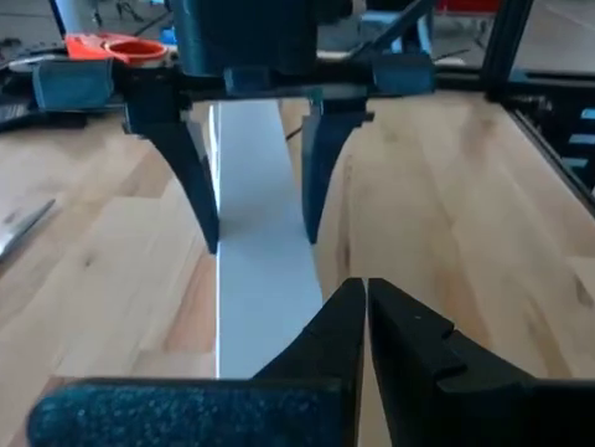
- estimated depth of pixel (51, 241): 332 mm
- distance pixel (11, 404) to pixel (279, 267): 165 mm
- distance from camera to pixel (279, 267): 202 mm
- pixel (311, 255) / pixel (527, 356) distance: 156 mm
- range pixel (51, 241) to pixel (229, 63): 269 mm
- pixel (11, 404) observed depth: 225 mm
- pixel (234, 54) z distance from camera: 136 mm
